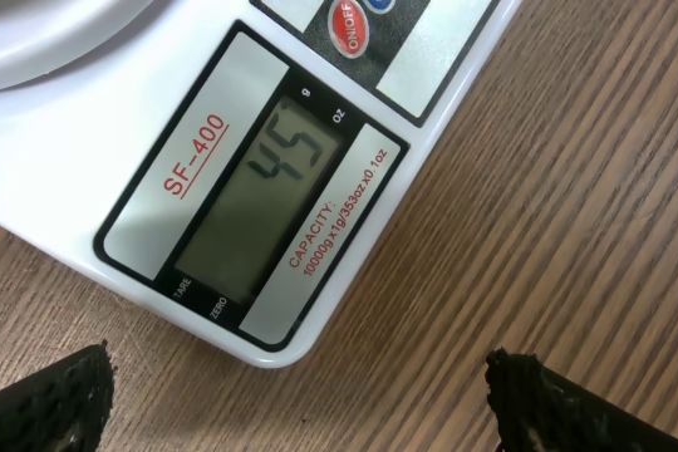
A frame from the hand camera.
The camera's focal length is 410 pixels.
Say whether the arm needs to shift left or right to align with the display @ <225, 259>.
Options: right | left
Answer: left
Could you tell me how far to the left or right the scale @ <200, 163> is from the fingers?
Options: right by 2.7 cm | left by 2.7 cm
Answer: left by 2.7 cm
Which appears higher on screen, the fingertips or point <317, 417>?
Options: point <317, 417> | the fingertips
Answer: the fingertips
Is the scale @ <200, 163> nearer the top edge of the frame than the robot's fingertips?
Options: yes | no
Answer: yes
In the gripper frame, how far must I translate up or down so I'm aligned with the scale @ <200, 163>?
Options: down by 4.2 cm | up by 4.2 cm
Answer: up by 4.2 cm
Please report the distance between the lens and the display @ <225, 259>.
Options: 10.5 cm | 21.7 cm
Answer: 10.5 cm
